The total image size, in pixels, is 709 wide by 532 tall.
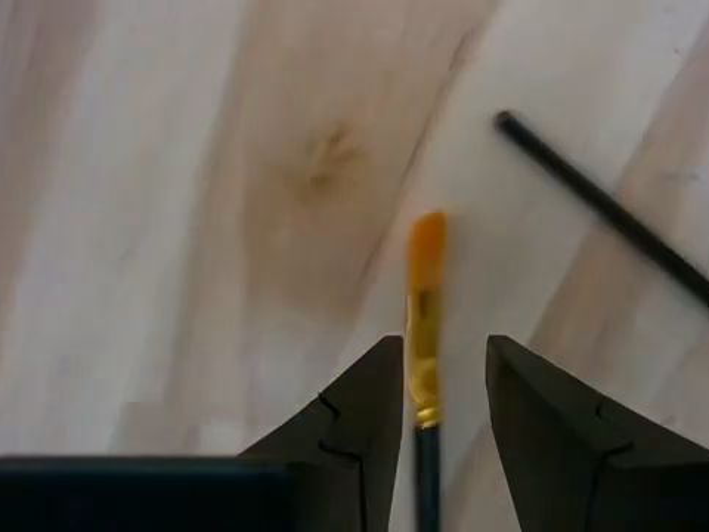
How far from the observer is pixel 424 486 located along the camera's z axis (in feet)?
0.434

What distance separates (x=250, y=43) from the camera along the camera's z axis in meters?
0.093

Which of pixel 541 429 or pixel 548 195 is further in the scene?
pixel 548 195

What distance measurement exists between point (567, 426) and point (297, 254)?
0.218ft

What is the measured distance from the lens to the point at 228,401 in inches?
4.75

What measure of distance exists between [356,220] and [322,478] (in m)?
0.072

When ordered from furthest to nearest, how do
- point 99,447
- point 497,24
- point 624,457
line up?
point 99,447 → point 497,24 → point 624,457

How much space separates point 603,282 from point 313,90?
84mm

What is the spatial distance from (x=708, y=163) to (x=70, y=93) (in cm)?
13.8

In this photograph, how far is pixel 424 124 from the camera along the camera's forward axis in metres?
0.100

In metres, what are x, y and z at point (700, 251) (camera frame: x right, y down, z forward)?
(0.090, -0.004, 0.115)

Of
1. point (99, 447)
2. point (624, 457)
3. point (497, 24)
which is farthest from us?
point (99, 447)

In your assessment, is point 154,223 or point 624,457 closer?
point 624,457

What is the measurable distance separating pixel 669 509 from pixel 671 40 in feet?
0.322

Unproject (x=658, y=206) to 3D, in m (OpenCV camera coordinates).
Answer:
(0.074, -0.015, 0.110)

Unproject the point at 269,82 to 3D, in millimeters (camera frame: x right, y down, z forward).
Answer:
(-16, -36, 96)

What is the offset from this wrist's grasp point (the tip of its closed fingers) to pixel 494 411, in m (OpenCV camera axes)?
(0.007, 0.010, -0.013)

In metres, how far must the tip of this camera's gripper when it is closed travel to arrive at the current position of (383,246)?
0.029

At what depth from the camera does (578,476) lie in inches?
2.36

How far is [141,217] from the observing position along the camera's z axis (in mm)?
103

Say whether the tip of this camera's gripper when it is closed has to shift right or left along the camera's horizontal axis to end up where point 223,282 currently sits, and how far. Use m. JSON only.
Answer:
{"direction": "left", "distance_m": 0.050}

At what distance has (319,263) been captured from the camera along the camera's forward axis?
0.359 ft

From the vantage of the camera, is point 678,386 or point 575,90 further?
point 678,386

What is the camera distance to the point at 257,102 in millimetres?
97

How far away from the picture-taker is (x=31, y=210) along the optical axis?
0.101 meters

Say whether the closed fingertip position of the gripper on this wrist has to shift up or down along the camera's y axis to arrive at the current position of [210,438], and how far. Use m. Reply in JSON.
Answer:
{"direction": "down", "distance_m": 0.023}

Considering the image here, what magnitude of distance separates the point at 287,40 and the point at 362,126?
2.1 centimetres
